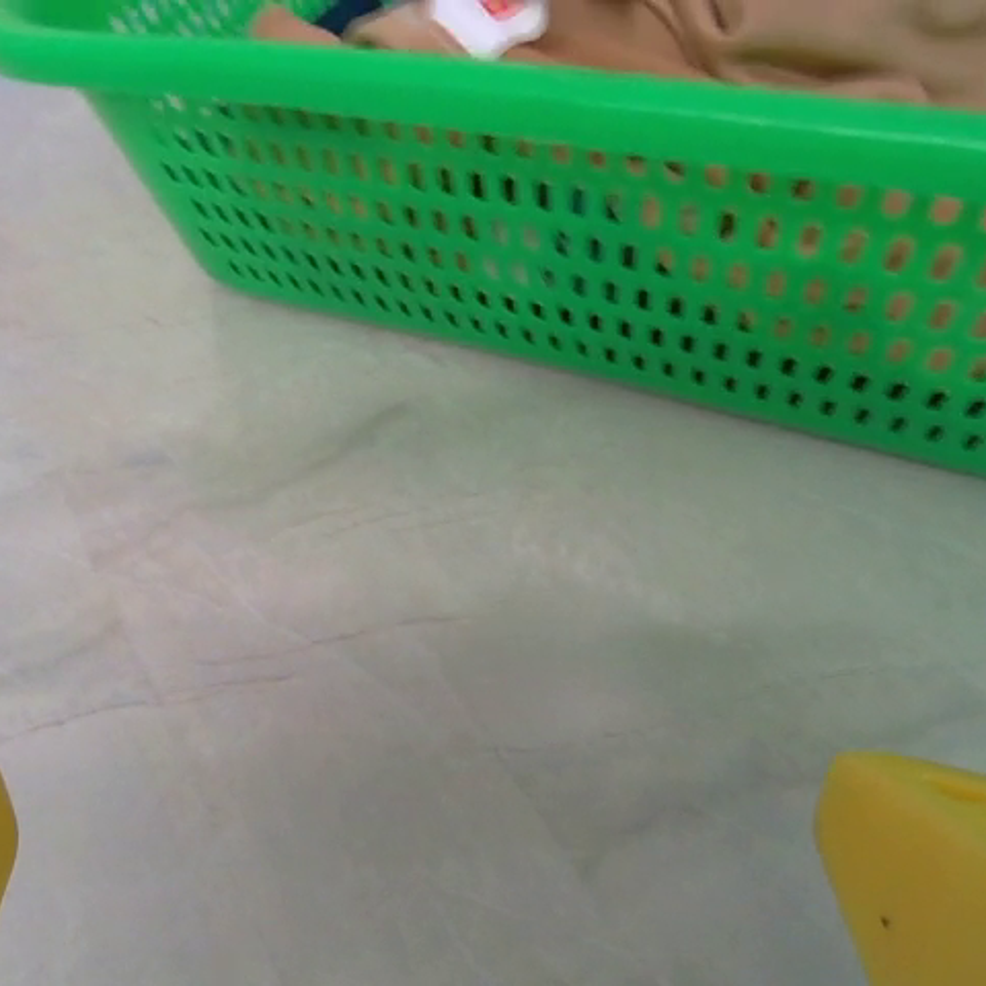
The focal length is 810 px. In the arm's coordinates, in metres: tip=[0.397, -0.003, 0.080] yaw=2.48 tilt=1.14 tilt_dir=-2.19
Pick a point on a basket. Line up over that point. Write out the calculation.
Basket: at (835, 268)
Spot straight below the gripper: (450, 925)
Gap right in the image ~ 0.080 m
Gap up in the image ~ 0.095 m
Image right, in the arm's axes = (cos(yaw), sin(yaw)) = (cos(2.48), sin(2.48)) = (-0.789, 0.614)
Image up, in the arm's axes = (-sin(yaw), cos(yaw)) = (-0.614, -0.789)
Move = gap right * image right + gap up * image up = 0.080 * (-0.789, 0.614) + 0.095 * (-0.614, -0.789) = (-0.121, -0.026) m
New position = tip + move = (0.397, -0.003) + (-0.121, -0.026) = (0.276, -0.029) m
Length of the move = sqrt((-0.121)**2 + (-0.026)**2) = 0.124 m
Lined up before moving (within 0.02 m)? 0.124 >= 0.02, so no
